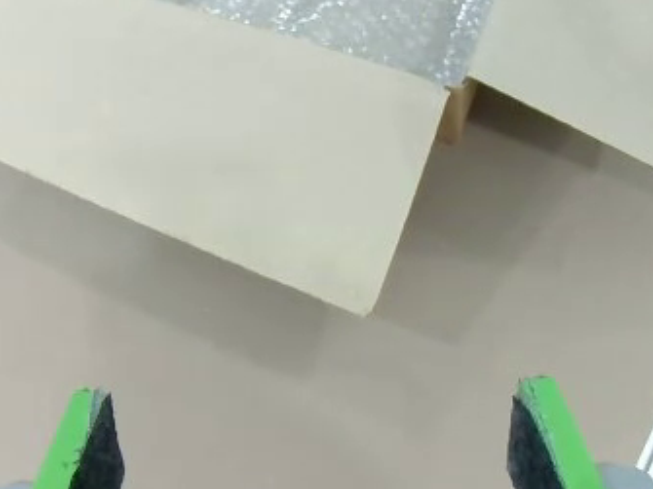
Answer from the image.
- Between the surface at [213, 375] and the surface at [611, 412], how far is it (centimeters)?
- It comes to 25.2 centimeters.
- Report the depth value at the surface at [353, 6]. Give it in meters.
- Maybe 0.458 meters.
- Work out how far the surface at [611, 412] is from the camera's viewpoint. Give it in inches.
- Estimated at 15.9 inches.
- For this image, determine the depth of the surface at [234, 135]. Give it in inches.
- It's 14.9 inches away.
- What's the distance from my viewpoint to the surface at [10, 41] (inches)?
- The surface at [10, 41] sits about 16.5 inches away.
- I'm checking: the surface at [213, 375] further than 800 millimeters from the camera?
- no
